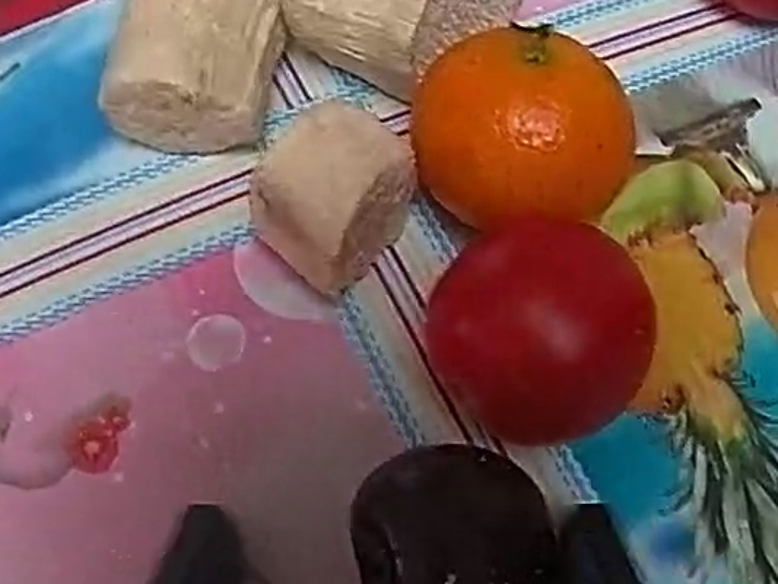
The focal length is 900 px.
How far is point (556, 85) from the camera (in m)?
0.13
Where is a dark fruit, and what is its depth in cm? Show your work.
Position in the image: (451, 533)
Edge pixels: (359, 570), (553, 534)
Size in the image = sqrt((553 - 359)**2 + (570 - 534)**2) = 197 px
True size ~ 2.5 cm
Depth = focal length * true size / size in the image = 900 * 2.5 / 197 = 11.4 cm
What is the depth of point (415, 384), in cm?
13.8
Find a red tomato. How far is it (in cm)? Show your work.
Position in the image: (540, 329)
Edge pixels: (426, 332), (656, 332)
Size in the image = 656 - 426 = 230 px
True size ~ 3.1 cm
Depth = focal length * true size / size in the image = 900 * 3.1 / 230 = 12.1 cm
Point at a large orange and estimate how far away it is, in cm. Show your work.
Position in the image: (524, 124)
Edge pixels: (412, 132), (632, 116)
Size in the image = sqrt((632 - 412)**2 + (132 - 116)**2) = 221 px
True size ~ 3.4 cm
Depth = focal length * true size / size in the image = 900 * 3.4 / 221 = 13.8 cm
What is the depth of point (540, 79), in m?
0.13
